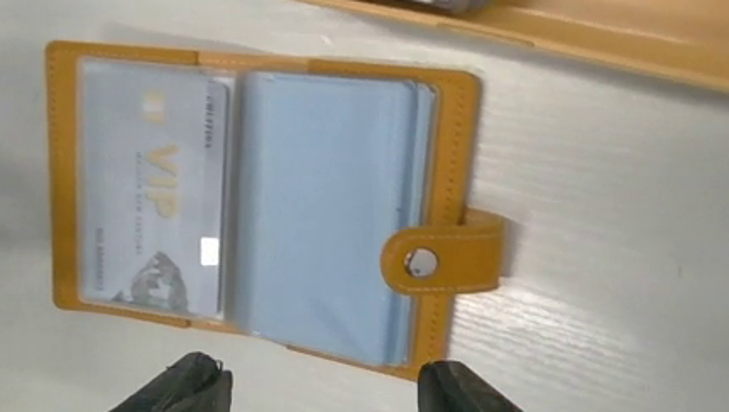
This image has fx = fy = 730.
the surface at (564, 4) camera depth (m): 0.218
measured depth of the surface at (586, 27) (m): 0.215
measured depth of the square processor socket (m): no square processor socket in view
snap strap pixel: (442, 259)
